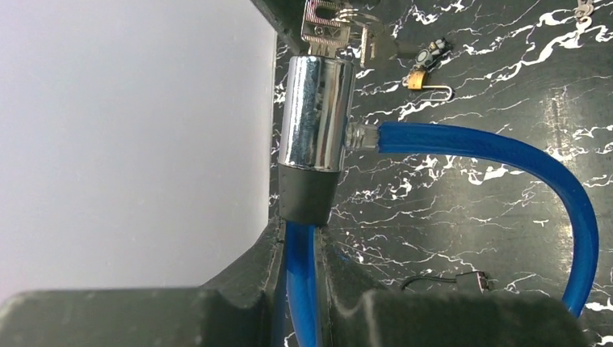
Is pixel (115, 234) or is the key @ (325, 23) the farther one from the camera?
pixel (115, 234)

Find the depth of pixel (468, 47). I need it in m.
around 0.531 meters

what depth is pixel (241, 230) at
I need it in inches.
around 32.3 inches

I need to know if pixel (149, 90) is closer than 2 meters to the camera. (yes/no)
yes

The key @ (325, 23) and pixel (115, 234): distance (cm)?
around 65.0 centimeters

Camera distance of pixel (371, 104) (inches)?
around 25.9 inches

